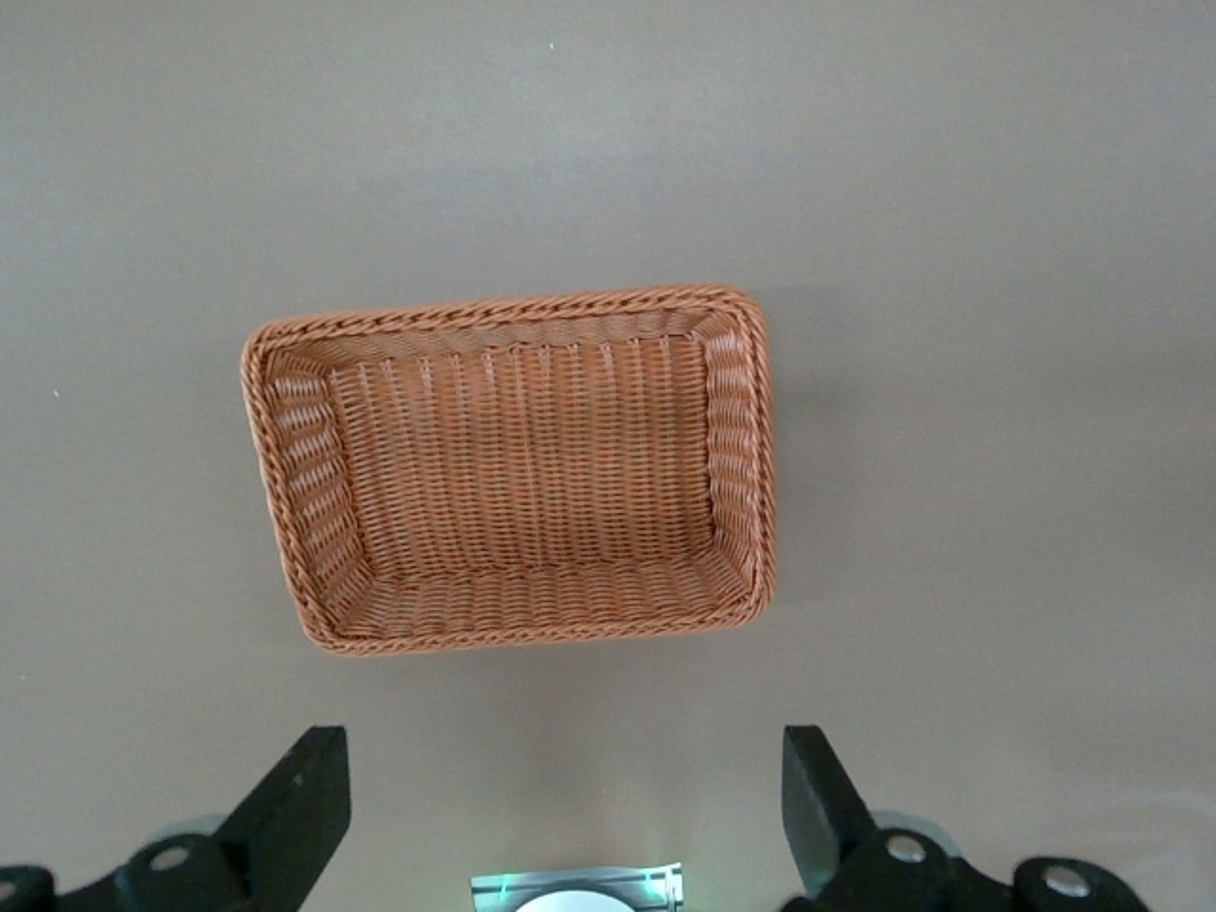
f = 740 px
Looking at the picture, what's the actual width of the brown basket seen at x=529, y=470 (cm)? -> ~23.7 centimetres.
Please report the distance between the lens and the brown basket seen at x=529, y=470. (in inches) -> ~21.8 inches.
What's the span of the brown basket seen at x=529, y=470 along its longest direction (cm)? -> ~33.7 centimetres.
